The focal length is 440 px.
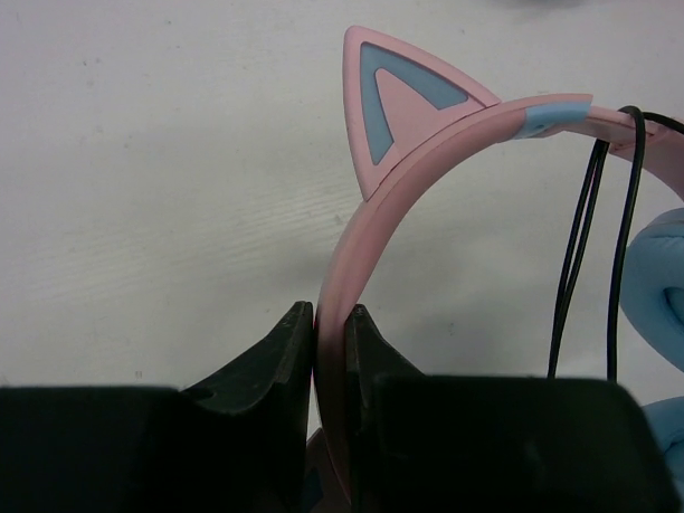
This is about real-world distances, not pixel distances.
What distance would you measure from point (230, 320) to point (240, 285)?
23mm

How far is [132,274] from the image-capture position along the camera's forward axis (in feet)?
0.880

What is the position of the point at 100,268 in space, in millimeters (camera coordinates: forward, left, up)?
(265, 147, -8)

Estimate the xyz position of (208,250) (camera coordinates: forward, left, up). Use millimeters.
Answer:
(280, 85, 3)

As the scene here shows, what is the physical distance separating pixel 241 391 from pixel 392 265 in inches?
9.37

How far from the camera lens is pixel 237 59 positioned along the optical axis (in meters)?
0.299

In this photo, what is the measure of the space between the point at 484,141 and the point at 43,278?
10.15 inches

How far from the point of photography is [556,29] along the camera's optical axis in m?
0.362

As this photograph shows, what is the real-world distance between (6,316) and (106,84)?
0.153 meters

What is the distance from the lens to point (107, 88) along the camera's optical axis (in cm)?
27.8

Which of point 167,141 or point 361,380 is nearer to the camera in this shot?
point 361,380

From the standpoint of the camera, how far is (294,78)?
0.306m

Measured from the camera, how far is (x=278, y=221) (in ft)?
0.959

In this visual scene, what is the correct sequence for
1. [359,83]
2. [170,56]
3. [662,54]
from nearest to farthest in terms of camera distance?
[359,83] < [170,56] < [662,54]

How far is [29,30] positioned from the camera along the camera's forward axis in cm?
27.2

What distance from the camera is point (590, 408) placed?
0.108 ft

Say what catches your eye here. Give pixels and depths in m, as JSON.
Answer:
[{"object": "pink headband", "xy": [433, 146], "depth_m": 0.127}]

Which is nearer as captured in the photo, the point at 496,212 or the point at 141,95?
the point at 141,95
